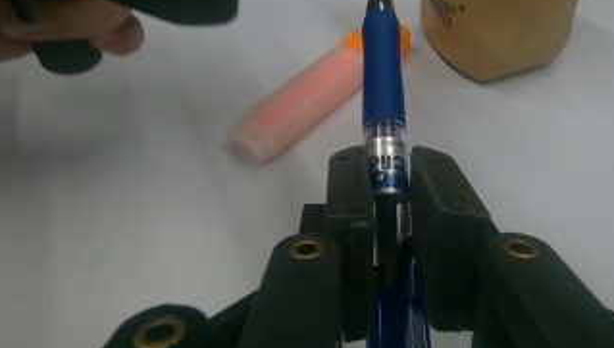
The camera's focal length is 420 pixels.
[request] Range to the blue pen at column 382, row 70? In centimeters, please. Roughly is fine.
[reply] From the lens, the blue pen at column 382, row 70 is about 10cm away.
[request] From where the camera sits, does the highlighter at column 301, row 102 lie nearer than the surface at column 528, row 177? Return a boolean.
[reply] false
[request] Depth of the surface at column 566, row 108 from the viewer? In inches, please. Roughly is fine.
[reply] From the viewpoint of this photo, the surface at column 566, row 108 is 8in away.
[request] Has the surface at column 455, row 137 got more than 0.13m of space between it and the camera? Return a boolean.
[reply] true
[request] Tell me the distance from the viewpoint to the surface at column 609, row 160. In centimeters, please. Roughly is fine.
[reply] Looking through the camera, the surface at column 609, row 160 is about 17cm away.
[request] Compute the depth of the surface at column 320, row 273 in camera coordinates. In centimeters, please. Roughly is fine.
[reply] The surface at column 320, row 273 appears at a camera distance of 6cm.
